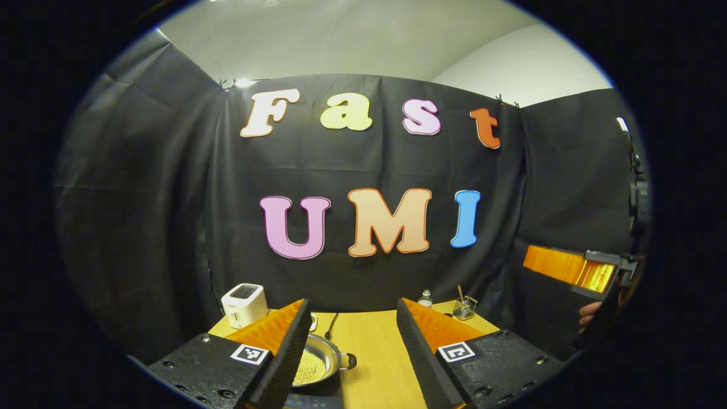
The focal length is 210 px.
If I'm looking through this camera, how far away is the point at 512,136? Measure in millimeters. Leave out the unit. 826
From where this photo was taken, how far away is the point at 268,100? Measure in millimeters. Leave out the unit. 770
Distance of the point at 437,191 from camera < 400 mm? (yes/no) no
Depth of the point at 400,273 from the viewer? Measure in millimeters. Leave out the unit. 811
I want to know how far the point at 210,101 is from the camera. Measure in millimeters. Leave out the unit. 666
